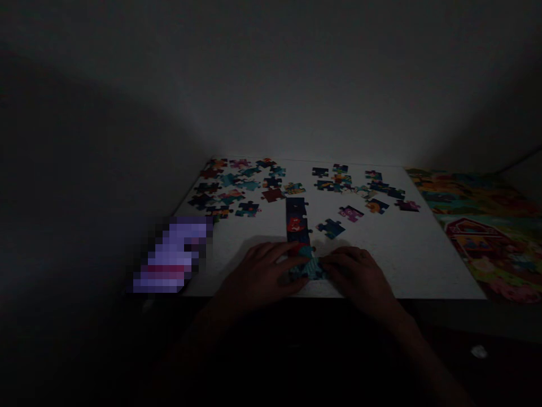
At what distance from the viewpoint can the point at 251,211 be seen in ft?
1.312

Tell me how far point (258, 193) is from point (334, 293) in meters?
0.309

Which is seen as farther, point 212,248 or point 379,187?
point 379,187

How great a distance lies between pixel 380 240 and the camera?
1.063ft

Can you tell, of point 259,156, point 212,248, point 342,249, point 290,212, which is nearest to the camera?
point 342,249

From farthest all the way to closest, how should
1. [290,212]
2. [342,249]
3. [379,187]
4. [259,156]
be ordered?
[259,156]
[379,187]
[290,212]
[342,249]

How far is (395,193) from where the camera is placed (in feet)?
1.360

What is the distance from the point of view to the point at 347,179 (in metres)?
0.459

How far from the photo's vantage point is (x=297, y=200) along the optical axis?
41.3cm

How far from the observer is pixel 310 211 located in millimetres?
388

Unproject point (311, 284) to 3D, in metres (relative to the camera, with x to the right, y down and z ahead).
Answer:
(0.067, 0.179, 0.282)

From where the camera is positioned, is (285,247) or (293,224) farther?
(293,224)

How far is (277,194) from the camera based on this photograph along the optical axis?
430mm

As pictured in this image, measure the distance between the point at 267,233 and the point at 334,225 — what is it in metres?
0.141

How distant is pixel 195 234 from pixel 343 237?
28.1 cm

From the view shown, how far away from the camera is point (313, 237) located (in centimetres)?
34.1

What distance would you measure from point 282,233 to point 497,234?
49.1cm

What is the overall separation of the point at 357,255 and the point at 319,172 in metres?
0.319

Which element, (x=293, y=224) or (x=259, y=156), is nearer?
(x=293, y=224)

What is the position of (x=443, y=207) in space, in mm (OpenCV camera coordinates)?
(438, 12, 378)

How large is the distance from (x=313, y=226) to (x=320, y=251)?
70 mm

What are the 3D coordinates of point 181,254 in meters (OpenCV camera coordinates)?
(-0.151, 0.118, 0.339)

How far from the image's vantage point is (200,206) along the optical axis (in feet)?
1.377
